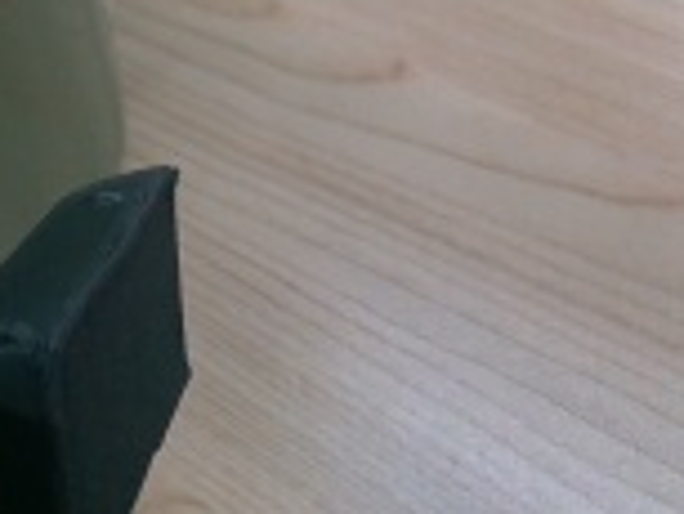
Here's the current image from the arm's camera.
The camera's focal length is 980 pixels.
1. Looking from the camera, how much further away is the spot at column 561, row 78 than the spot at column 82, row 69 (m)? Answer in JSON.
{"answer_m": 0.032}
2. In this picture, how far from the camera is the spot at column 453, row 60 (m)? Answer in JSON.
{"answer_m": 0.208}
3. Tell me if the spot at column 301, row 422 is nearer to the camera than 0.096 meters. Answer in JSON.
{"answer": false}
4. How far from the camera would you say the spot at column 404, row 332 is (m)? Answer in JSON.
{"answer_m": 0.180}
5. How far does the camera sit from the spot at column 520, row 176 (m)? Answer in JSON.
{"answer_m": 0.193}
